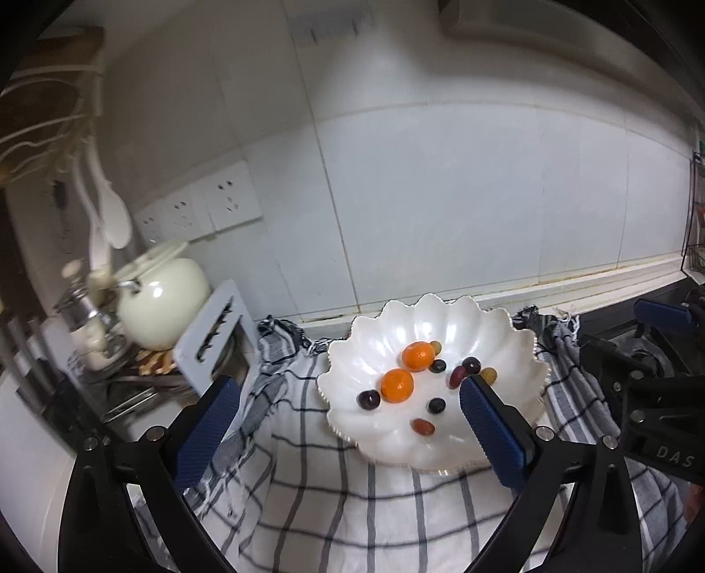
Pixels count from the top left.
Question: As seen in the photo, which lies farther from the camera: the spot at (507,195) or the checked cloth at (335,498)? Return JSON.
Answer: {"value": "spot at (507,195)"}

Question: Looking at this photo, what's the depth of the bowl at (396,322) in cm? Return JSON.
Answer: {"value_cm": 41.7}

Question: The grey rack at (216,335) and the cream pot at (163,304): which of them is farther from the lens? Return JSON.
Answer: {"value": "grey rack"}

